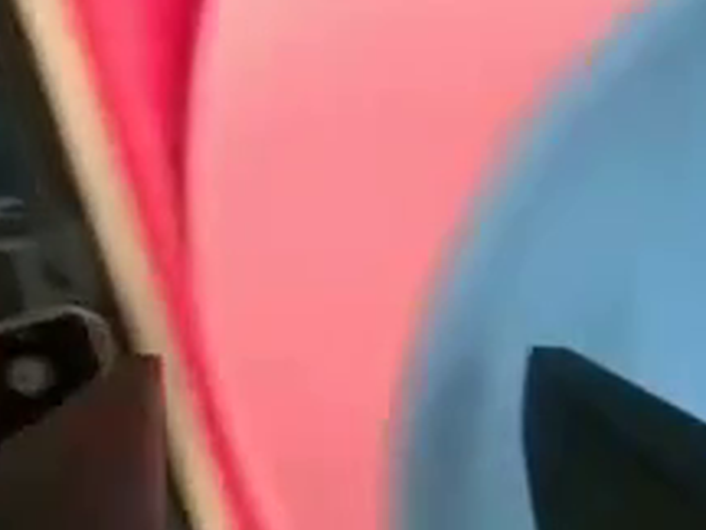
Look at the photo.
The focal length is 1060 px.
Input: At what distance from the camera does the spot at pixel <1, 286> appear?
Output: Maybe 21.9 cm.
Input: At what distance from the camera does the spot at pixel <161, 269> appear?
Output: Maybe 20.6 cm.
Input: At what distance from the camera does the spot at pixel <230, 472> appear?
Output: Maybe 20.7 cm.
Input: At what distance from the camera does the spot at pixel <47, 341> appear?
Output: Maybe 21.5 cm.
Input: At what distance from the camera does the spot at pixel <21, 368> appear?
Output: Maybe 21.0 cm.
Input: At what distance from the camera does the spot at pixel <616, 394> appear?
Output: Maybe 9.5 cm.
